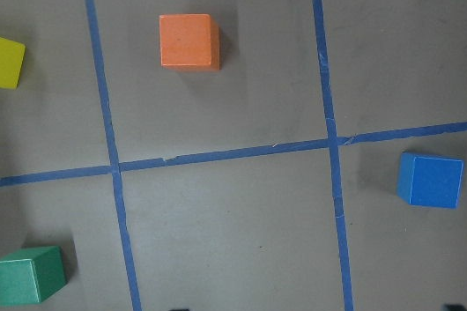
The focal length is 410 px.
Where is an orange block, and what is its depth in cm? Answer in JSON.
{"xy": [189, 44], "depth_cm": 39.3}
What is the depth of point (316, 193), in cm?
45.8
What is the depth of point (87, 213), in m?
0.467
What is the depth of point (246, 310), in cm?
47.7
